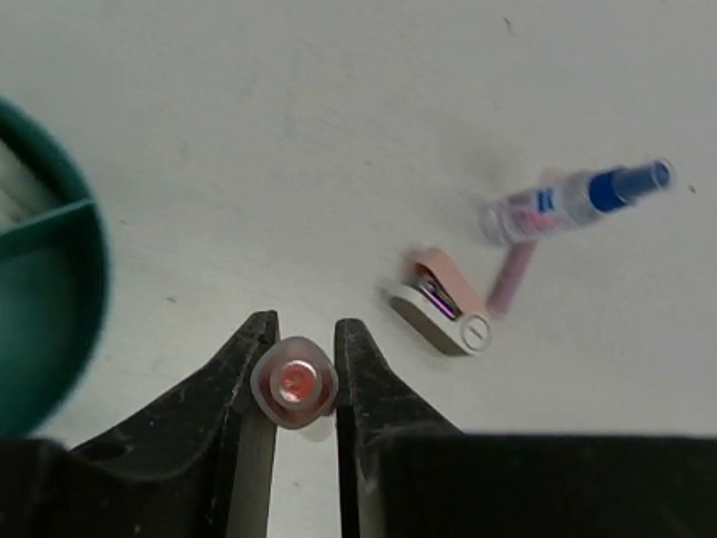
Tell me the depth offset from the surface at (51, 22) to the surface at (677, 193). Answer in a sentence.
The depth gap between the surface at (51, 22) and the farther surface at (677, 193) is 7.7 in.
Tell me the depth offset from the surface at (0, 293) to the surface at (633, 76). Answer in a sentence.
The depth gap between the surface at (0, 293) and the farther surface at (633, 76) is 9.5 in.
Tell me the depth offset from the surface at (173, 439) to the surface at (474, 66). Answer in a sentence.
The depth gap between the surface at (173, 439) and the farther surface at (474, 66) is 14.9 in.
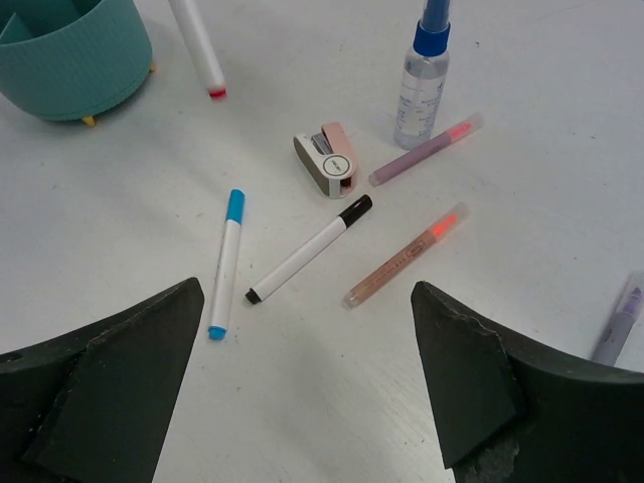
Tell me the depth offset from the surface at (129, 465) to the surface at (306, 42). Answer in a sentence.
The depth gap between the surface at (129, 465) and the farther surface at (306, 42) is 12.9 in.
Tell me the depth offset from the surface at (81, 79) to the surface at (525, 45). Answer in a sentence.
The depth gap between the surface at (81, 79) and the farther surface at (525, 45) is 2.4 in.
